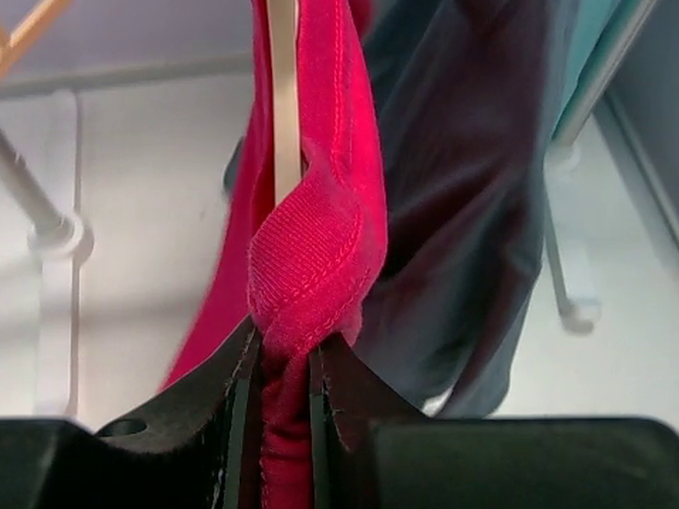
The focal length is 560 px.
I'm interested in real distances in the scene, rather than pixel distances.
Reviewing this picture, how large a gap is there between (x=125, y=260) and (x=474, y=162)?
15.92 inches

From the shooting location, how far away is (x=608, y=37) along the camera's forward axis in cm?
45.1

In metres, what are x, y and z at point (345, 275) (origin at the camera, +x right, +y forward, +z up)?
(0.001, 0.116, -0.004)

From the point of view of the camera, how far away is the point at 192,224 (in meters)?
0.573

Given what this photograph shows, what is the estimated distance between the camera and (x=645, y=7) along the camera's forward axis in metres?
0.414

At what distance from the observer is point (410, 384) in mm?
407

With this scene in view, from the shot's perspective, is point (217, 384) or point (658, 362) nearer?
point (217, 384)

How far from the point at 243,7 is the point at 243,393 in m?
0.632

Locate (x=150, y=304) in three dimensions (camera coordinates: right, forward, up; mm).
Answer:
(-182, 532, -48)

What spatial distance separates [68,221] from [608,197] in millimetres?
557

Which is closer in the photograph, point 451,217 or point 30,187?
point 451,217

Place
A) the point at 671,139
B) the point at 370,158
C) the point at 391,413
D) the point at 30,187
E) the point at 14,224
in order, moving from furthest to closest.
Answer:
1. the point at 671,139
2. the point at 14,224
3. the point at 30,187
4. the point at 370,158
5. the point at 391,413

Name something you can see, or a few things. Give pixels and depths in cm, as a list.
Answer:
- navy garment (477, 145): 26.3 cm

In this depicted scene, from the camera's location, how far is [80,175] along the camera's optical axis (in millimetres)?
588

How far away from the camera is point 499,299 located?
26.2cm

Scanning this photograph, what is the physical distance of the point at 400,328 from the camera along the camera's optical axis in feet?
1.108

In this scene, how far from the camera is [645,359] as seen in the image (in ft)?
1.754

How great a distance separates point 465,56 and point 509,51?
0.064 m
